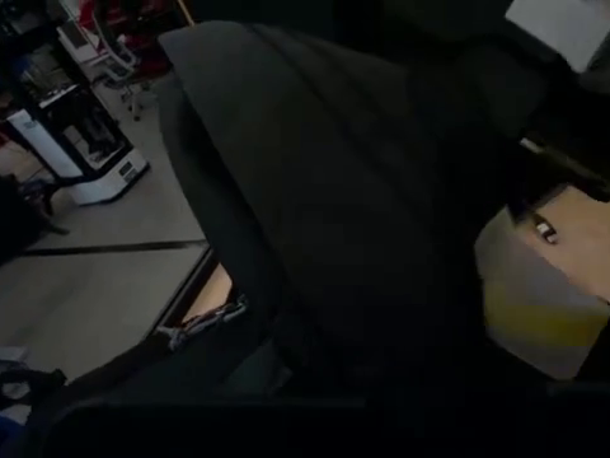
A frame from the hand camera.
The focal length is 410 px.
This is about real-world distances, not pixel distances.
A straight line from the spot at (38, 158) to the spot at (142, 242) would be 128 centimeters long.
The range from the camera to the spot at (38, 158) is 322 centimeters.
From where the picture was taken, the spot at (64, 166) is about 322 centimeters away.
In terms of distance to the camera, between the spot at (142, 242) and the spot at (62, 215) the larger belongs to the spot at (62, 215).
